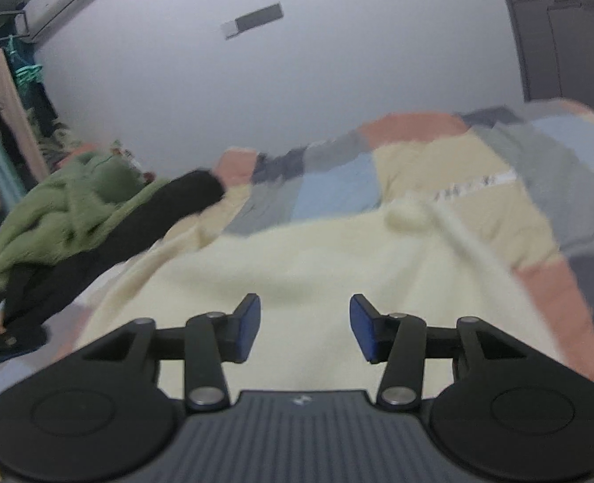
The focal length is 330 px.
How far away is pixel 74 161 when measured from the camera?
843mm

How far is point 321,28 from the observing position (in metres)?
1.49

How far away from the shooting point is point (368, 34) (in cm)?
147.1

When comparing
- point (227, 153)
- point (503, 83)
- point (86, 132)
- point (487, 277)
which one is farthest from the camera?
point (86, 132)

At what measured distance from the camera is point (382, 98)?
1649 mm

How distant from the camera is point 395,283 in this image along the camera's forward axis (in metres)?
0.28

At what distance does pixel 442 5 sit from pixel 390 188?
4.970ft

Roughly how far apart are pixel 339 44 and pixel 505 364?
1831mm

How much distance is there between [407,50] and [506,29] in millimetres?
636

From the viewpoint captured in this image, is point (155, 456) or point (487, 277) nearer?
point (155, 456)

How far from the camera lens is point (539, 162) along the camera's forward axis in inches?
17.06

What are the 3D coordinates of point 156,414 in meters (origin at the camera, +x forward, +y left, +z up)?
(0.050, 0.026, -0.032)

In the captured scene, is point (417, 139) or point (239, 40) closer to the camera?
point (417, 139)

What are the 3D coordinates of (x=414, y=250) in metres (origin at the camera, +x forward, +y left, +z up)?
(0.311, -0.115, -0.010)

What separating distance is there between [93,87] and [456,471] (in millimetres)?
2557

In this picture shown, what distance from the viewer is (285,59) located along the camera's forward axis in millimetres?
1615

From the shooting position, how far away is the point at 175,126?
1915 millimetres

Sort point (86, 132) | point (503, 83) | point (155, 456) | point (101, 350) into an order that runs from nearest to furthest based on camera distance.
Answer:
1. point (155, 456)
2. point (101, 350)
3. point (503, 83)
4. point (86, 132)

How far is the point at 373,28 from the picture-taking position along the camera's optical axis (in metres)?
1.45

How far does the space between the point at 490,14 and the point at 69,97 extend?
2.88 metres

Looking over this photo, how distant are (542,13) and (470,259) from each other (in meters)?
1.59

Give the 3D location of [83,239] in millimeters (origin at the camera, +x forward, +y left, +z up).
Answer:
(698, 534, -5)

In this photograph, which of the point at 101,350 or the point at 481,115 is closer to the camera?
the point at 101,350
